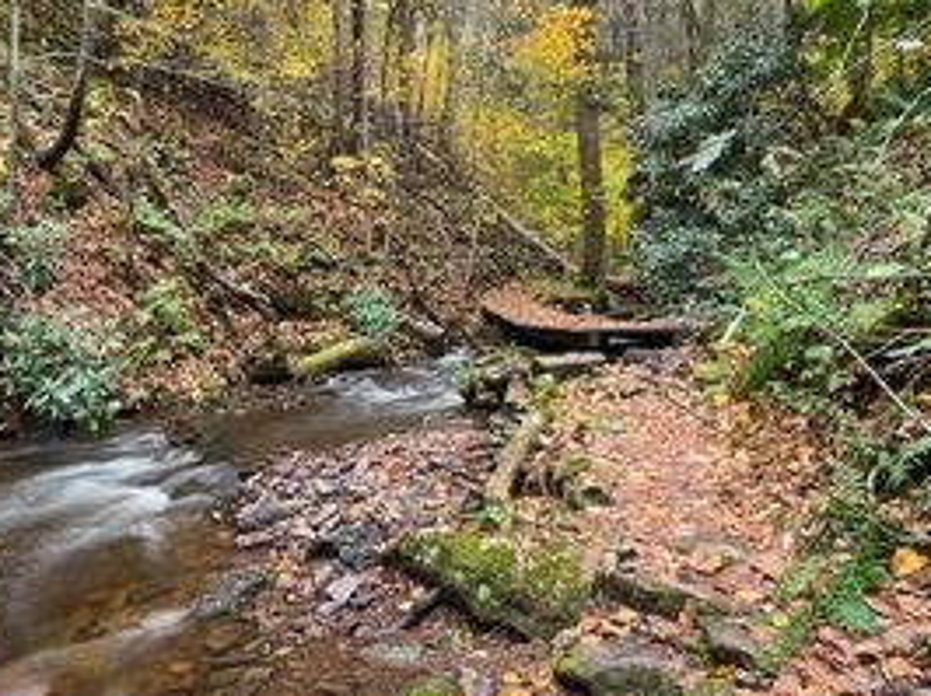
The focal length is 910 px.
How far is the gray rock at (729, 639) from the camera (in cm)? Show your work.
Endpoints: (699, 617), (770, 669)
True size ≈ 32.5 cm
Size in the image = √((770 − 699)² + (669 − 617)²) = 88 px
Depth = focal length × true size / size in the image = 910 × 32.5 / 88 = 336.1 cm
